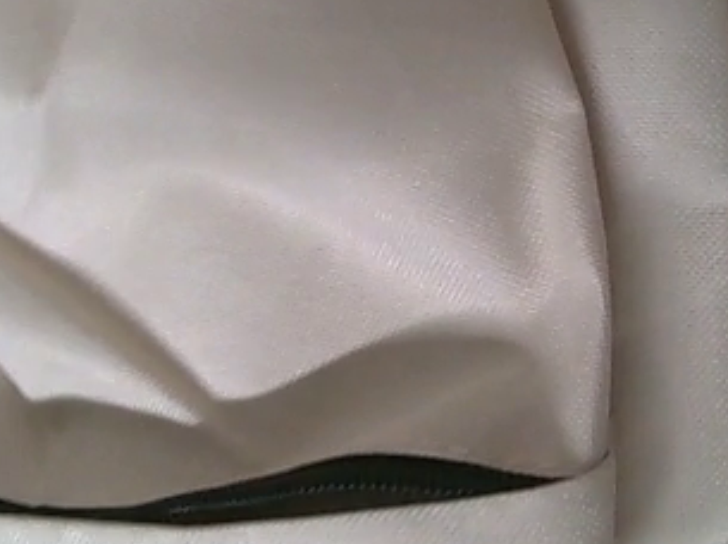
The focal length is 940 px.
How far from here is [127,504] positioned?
18.1cm

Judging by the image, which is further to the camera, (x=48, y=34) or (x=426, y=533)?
(x=48, y=34)

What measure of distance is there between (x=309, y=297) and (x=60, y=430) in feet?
0.222

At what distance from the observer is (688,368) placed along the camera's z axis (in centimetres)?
15.8

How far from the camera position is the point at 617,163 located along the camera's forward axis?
15.5 centimetres

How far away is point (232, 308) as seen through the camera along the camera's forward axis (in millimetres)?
173

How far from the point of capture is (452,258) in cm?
15.8

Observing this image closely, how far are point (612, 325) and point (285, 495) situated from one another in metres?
0.062

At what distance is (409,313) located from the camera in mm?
161

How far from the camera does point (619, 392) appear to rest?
0.531ft

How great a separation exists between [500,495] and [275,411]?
0.147 feet

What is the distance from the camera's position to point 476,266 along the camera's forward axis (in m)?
0.156

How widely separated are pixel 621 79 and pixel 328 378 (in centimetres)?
7.1

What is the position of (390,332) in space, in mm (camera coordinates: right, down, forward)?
(5, 10, 162)

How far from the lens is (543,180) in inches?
6.11

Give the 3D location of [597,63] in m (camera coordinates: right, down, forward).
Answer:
(0.039, -0.034, 0.151)

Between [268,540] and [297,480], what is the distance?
11mm

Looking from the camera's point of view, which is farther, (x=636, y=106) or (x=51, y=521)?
(x=51, y=521)

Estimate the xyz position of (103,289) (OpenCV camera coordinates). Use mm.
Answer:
(-51, 3, 186)
